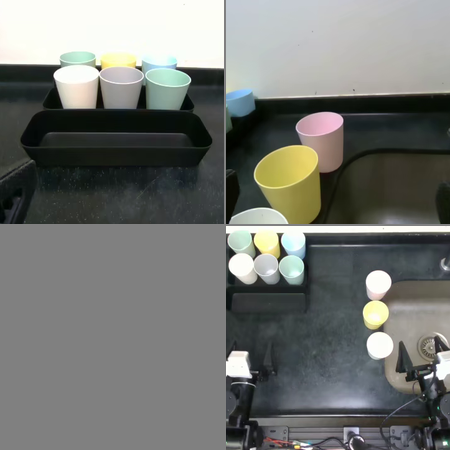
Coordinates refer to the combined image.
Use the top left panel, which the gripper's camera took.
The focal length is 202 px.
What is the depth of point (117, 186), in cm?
26.9
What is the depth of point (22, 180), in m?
0.090
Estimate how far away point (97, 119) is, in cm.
33.8
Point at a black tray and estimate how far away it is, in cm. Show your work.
Location: (113, 152)
Edge pixels: (20, 137), (211, 137)
Span in the image = 211 - 20 = 191 px
Physical span ≈ 27.6 cm
Distance = focal length × physical span / span in the image = 202 × 27.6 / 191 = 29.2 cm
